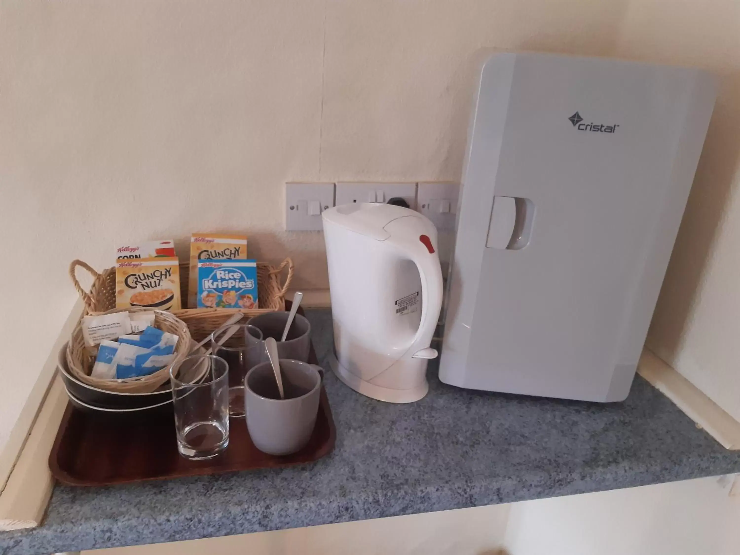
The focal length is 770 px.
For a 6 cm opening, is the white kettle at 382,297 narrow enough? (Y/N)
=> N
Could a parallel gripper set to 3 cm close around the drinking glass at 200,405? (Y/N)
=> N
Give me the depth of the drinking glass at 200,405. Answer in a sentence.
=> Its depth is about 89.0 cm.
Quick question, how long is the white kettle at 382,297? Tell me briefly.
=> Somewhere around 24.4 cm.
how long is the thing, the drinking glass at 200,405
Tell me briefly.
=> Maybe 12.0 cm.
